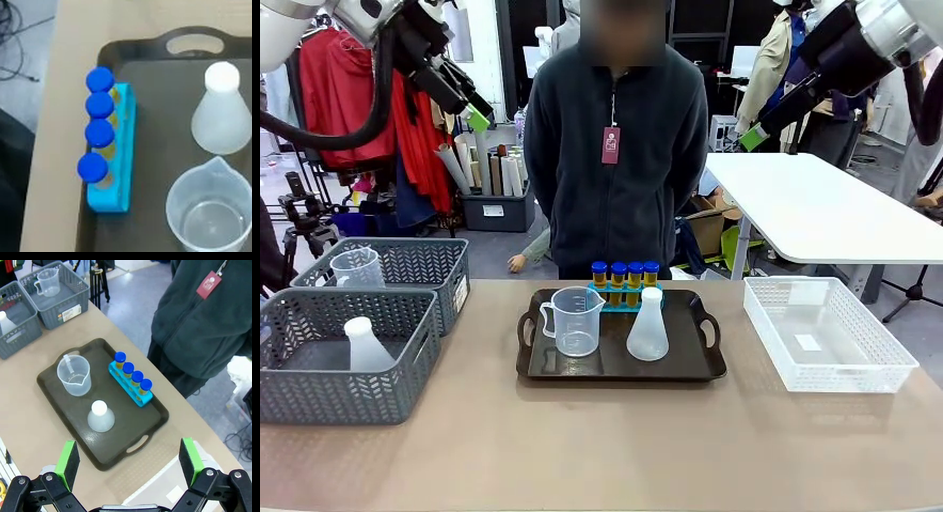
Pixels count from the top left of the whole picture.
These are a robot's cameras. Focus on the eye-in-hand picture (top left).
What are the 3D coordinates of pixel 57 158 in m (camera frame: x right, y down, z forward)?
(-0.098, 0.046, 0.678)

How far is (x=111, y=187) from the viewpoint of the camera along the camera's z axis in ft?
1.905

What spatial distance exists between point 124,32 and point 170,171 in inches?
9.84

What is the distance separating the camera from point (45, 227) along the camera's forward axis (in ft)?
2.090

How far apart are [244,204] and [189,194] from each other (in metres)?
0.066

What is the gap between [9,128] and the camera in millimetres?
883

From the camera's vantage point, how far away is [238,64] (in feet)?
2.246

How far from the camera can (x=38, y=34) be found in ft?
6.447

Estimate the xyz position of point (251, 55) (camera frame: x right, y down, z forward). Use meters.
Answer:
(0.185, -0.107, 0.685)

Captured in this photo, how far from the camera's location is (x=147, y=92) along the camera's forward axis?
0.691 metres

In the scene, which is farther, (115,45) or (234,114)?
(115,45)

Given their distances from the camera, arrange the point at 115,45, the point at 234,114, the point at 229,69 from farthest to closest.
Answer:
1. the point at 115,45
2. the point at 234,114
3. the point at 229,69

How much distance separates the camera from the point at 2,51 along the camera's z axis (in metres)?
1.965

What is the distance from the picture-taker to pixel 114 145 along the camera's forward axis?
0.591 metres

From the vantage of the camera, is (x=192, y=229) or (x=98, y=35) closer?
(x=192, y=229)

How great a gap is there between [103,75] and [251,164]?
226 mm

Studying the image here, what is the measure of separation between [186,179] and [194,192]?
4.8cm

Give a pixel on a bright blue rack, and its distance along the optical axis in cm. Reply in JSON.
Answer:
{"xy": [115, 165], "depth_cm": 59.2}
